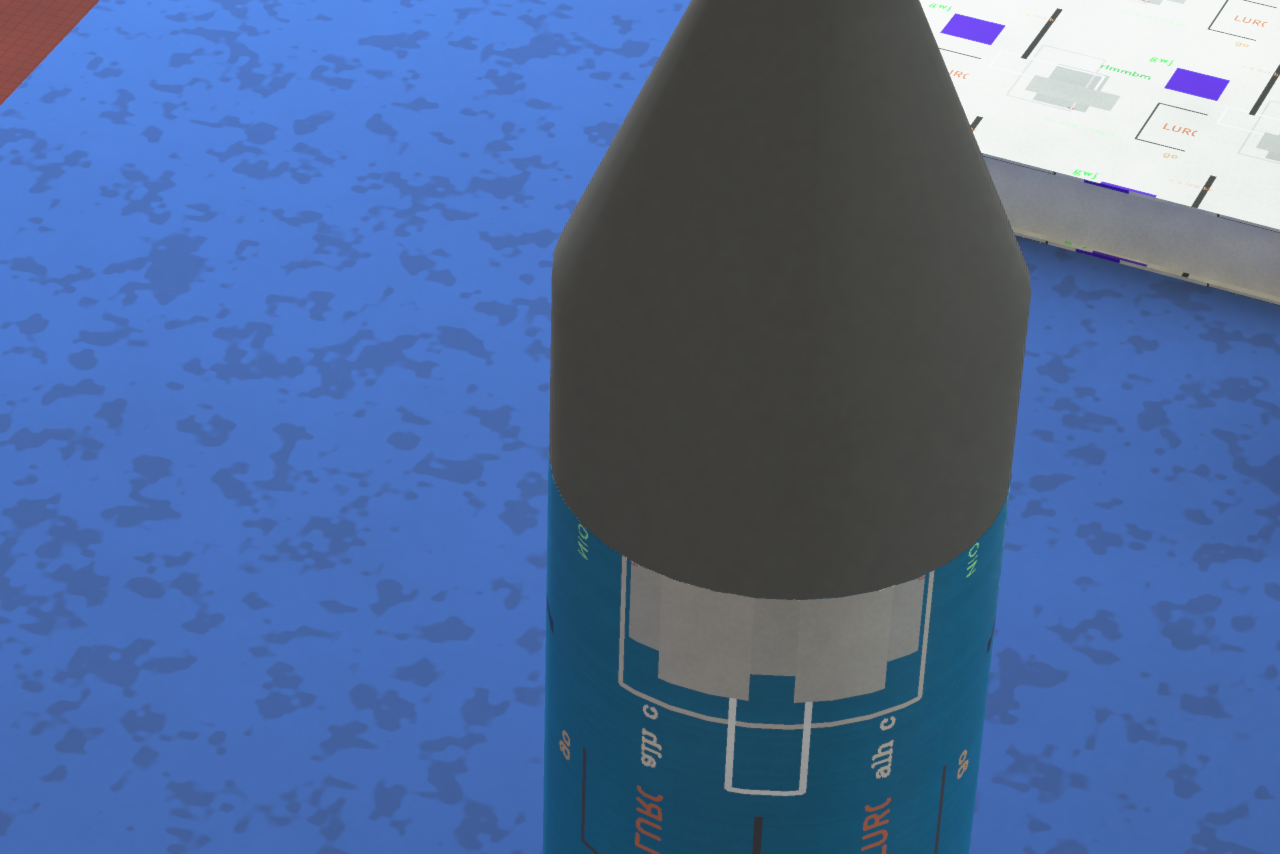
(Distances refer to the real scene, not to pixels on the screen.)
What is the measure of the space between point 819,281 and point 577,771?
0.370ft

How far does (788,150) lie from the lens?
52.3cm

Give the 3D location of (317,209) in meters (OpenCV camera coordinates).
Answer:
(-0.083, -0.056, 0.914)

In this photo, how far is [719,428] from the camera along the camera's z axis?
21.10 inches

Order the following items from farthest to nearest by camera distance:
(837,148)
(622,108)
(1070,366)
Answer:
(622,108) → (1070,366) → (837,148)

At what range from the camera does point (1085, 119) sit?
3.010 feet

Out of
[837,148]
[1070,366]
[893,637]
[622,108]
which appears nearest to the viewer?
[837,148]

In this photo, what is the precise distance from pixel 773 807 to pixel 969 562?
52 mm

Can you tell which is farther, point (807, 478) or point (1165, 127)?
point (1165, 127)

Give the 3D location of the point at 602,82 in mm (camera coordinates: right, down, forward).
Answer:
(-10, -94, 968)

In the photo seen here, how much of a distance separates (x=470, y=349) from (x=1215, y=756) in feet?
0.714

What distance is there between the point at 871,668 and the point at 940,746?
3.0 cm

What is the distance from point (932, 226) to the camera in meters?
0.533

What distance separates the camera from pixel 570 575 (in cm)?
57.7

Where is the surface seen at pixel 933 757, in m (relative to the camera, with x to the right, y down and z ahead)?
(0.049, 0.055, 0.587)

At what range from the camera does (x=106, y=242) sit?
89.9 centimetres

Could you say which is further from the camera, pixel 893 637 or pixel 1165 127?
pixel 1165 127

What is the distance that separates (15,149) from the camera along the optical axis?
93.3cm

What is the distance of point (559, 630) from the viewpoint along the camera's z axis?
0.589 metres

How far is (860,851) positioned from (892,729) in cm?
2.6

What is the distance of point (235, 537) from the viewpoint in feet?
2.636

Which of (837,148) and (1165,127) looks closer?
(837,148)

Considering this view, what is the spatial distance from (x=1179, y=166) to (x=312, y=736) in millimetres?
287
